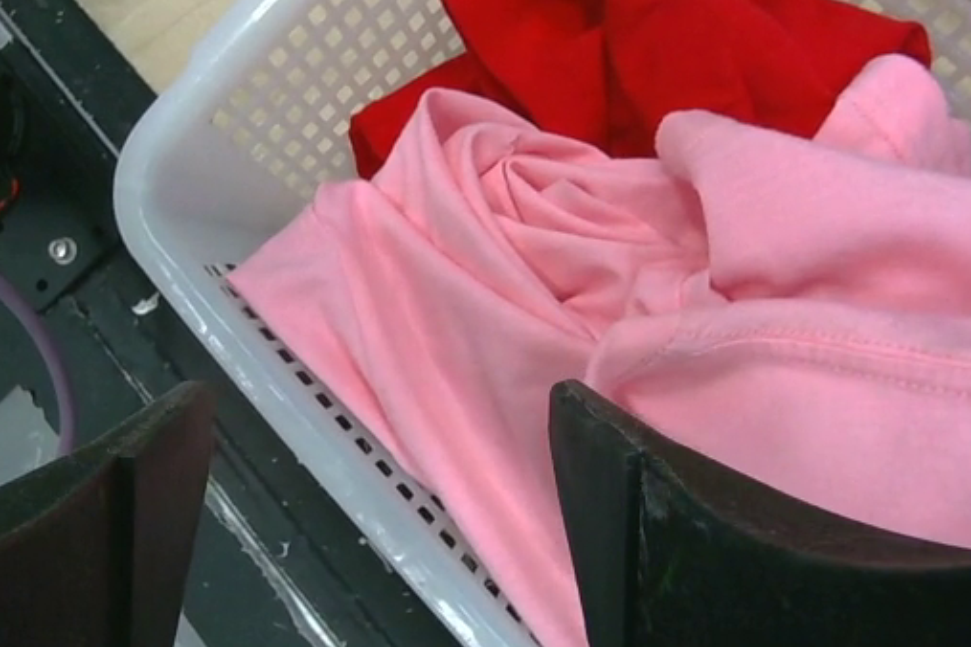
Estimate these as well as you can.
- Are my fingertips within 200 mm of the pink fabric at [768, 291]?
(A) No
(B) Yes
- (B)
